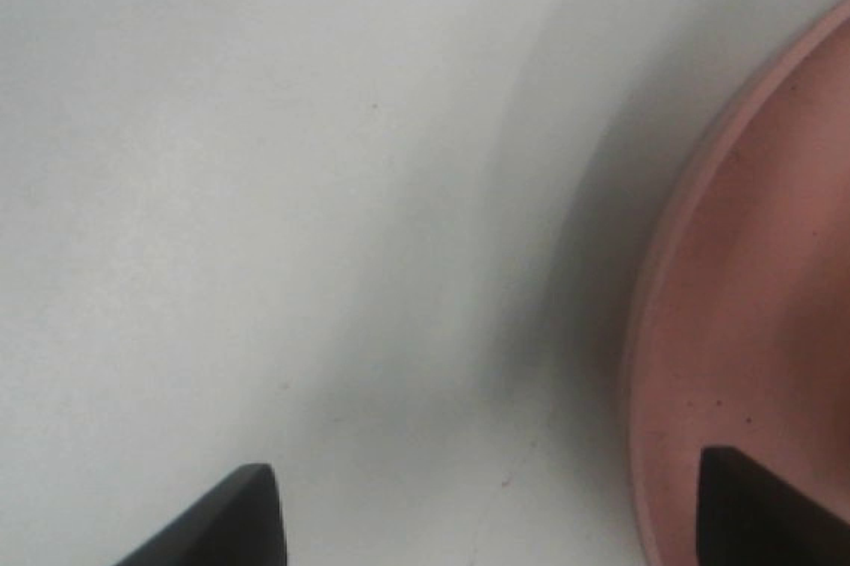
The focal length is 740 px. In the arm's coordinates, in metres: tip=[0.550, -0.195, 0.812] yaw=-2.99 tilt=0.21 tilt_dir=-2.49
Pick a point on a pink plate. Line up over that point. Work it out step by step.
Pink plate: pixel (804, 212)
Spot straight below the gripper: (426, 379)
Offset right in the picture: about 0.091 m
Offset up in the picture: about 0.039 m
Picture right, in the arm's axes = (cos(yaw), sin(yaw)) = (cos(-2.99), sin(-2.99)) = (-0.989, -0.151)
Picture up, in the arm's axes = (-sin(yaw), cos(yaw)) = (0.151, -0.989)
Move = offset right * picture right + offset up * picture up = 0.091 * (-0.989, -0.151) + 0.039 * (0.151, -0.989) = (-0.084, -0.052) m
Target = tip + move = (0.550, -0.195) + (-0.084, -0.052) = (0.466, -0.247) m
Distance to move = sqrt((-0.084)^2 + (-0.052)^2) = 0.099 m
Lined up to begin with (within 0.02 m)? 0.099 >= 0.02, so no
